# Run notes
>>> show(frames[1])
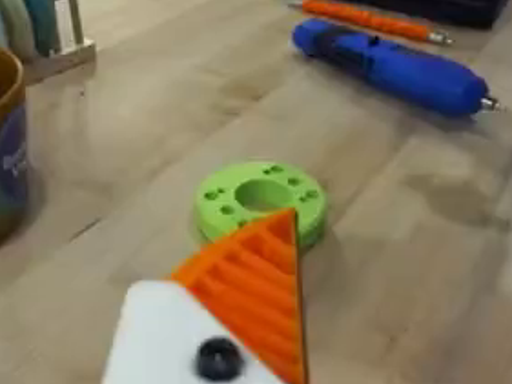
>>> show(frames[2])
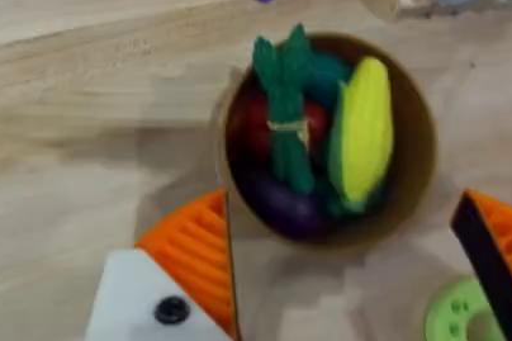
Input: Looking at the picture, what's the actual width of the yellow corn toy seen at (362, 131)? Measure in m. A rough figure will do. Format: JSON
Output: {"result_m": 0.04}
